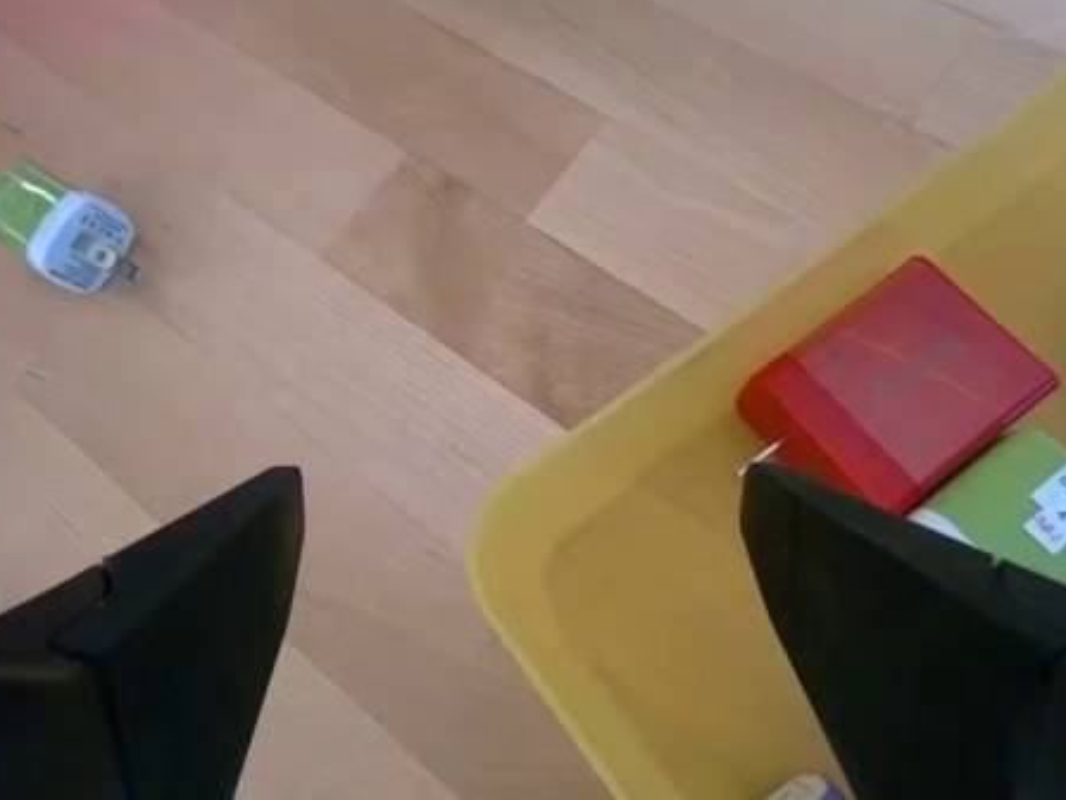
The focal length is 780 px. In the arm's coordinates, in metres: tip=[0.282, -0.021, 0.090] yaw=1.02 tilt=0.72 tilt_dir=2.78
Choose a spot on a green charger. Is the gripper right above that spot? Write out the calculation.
Green charger: at (1026, 505)
Spot straight below the gripper: (567, 575)
Error right in the picture ≈ 0.100 m
Error up in the picture ≈ 0.011 m
Picture right, in the arm's axes = (cos(yaw), sin(yaw)) = (cos(1.02), sin(1.02)) = (0.523, 0.852)
Picture up, in the arm's axes = (-sin(yaw), cos(yaw)) = (-0.852, 0.523)
Move = error right × picture right + error up × picture up = 0.100 × (0.523, 0.852) + 0.011 × (-0.852, 0.523) = (0.043, 0.091) m
New position = tip + move = (0.282, -0.021) + (0.043, 0.091) = (0.325, 0.070) m
Length of the move = √(0.043² + 0.091²) = 0.101 m
Lined up (within 0.02 m)? 0.101 ≥ 0.02, so no
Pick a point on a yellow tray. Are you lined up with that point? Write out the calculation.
Yellow tray: at (619, 598)
Spot straight below the gripper: (567, 575)
Error right in the picture ≈ 0.013 m
Error up in the picture ≈ -0.006 m
Picture right, in the arm's axes = (cos(yaw), sin(yaw)) = (cos(1.02), sin(1.02)) = (0.523, 0.852)
Picture up, in the arm's axes = (-sin(yaw), cos(yaw)) = (-0.852, 0.523)
Move = error right × picture right + error up × picture up = 0.013 × (0.523, 0.852) + (-0.006) × (-0.852, 0.523) = (0.012, 0.008) m
New position = tip + move = (0.282, -0.021) + (0.012, 0.008) = (0.294, -0.013) m
Length of the move = √(0.012² + 0.008²) = 0.014 m
Lined up (within 0.02 m)? 0.014 < 0.02, so yes
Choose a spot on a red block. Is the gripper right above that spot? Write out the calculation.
Red block: at (895, 394)
Spot straight below the gripper: (567, 575)
Error right in the picture ≈ 0.080 m
Error up in the picture ≈ 0.038 m
Picture right, in the arm's axes = (cos(yaw), sin(yaw)) = (cos(1.02), sin(1.02)) = (0.523, 0.852)
Picture up, in the arm's axes = (-sin(yaw), cos(yaw)) = (-0.852, 0.523)
Move = error right × picture right + error up × picture up = 0.080 × (0.523, 0.852) + 0.038 × (-0.852, 0.523) = (0.009, 0.088) m
New position = tip + move = (0.282, -0.021) + (0.009, 0.088) = (0.291, 0.067) m
Length of the move = √(0.009² + 0.088²) = 0.088 m
Lined up (within 0.02 m)? 0.088 ≥ 0.02, so no
